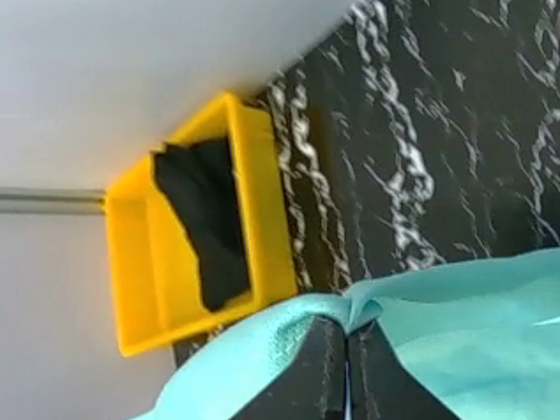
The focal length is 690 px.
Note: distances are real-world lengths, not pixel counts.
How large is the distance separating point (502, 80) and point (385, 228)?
0.181m

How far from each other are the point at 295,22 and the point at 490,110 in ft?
0.793

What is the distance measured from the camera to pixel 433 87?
60.9 cm

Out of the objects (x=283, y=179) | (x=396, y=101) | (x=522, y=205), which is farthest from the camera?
(x=283, y=179)

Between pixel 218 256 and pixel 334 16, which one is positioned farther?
pixel 218 256

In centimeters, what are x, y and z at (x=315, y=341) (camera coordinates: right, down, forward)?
(0.6, 2.3, 12.1)

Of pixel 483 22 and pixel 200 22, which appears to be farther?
pixel 200 22

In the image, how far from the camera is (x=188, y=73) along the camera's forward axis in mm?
771

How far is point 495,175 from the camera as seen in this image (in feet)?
1.804

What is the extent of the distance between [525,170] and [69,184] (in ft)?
2.273

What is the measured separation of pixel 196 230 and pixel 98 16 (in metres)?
0.285

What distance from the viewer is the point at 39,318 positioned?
3.183ft

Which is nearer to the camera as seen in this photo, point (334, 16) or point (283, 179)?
point (334, 16)

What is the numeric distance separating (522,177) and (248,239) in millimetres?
309

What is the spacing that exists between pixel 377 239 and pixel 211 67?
267mm

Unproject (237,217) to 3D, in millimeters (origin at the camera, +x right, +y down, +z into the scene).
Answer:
(-47, 10, 807)

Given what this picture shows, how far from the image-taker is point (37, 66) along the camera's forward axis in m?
0.705

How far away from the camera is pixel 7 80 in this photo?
721 mm

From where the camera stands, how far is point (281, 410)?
0.297 feet

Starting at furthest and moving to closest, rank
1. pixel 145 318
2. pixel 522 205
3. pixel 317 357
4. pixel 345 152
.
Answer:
pixel 145 318 > pixel 345 152 > pixel 522 205 > pixel 317 357

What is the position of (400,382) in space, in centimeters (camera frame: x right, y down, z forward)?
(1.8, 2.5, 9.9)

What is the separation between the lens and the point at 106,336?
1.012 meters

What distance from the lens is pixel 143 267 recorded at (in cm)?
104.0
